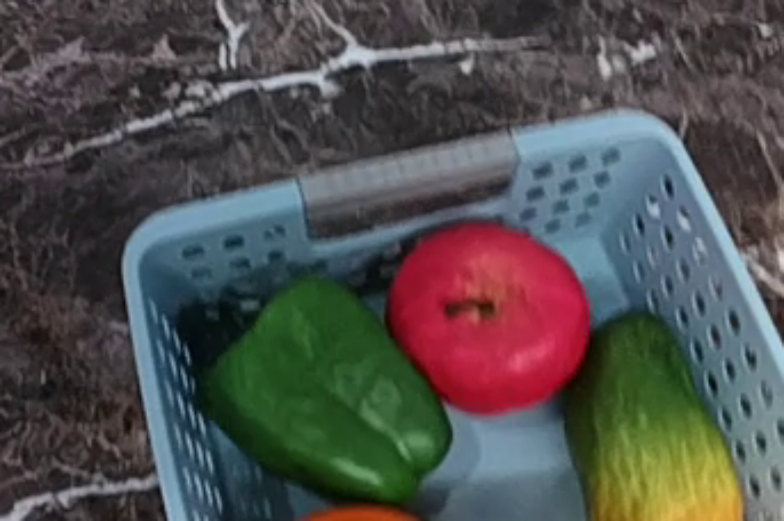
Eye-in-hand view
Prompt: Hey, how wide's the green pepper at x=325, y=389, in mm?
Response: 80 millimeters

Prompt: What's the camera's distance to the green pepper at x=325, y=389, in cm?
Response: 25.5 centimeters

